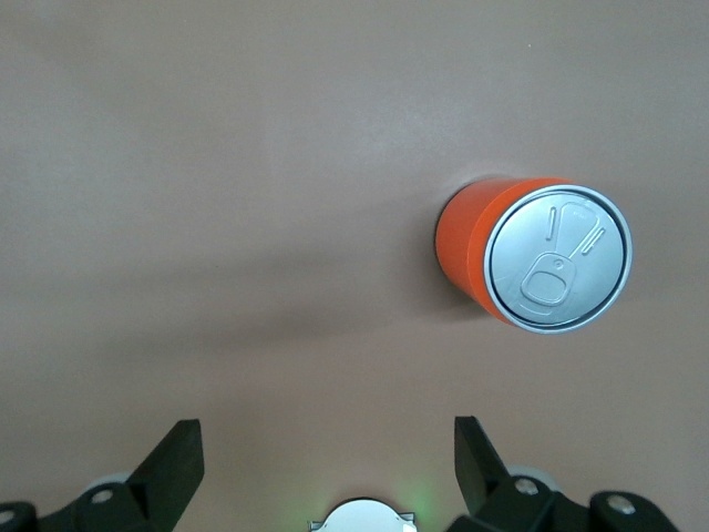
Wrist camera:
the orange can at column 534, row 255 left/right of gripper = right
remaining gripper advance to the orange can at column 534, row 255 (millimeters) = 304
